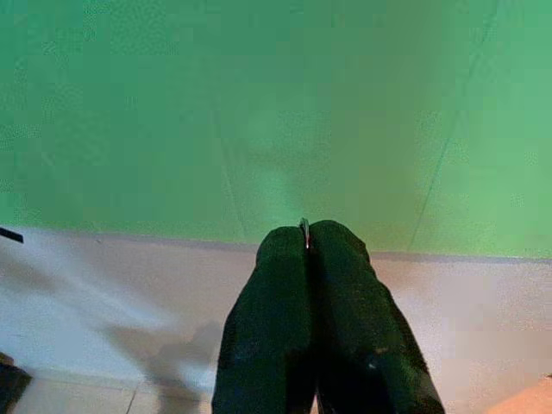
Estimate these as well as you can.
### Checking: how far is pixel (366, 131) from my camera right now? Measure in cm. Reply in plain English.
I'd say 17.7 cm.

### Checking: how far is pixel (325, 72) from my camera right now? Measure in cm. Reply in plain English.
I'd say 15.7 cm.

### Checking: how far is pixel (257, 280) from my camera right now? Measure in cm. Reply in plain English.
I'd say 7.0 cm.

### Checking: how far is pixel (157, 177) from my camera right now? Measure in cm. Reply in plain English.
I'd say 22.8 cm.

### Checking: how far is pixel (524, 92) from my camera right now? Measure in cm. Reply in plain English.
I'd say 15.1 cm.

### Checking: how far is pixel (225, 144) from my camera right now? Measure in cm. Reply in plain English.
I'd say 19.9 cm.

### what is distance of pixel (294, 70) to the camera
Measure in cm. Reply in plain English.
Pixel (294, 70) sits about 15.9 cm away.

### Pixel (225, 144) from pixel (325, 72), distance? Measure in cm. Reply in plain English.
Roughly 7.0 cm in a straight line.

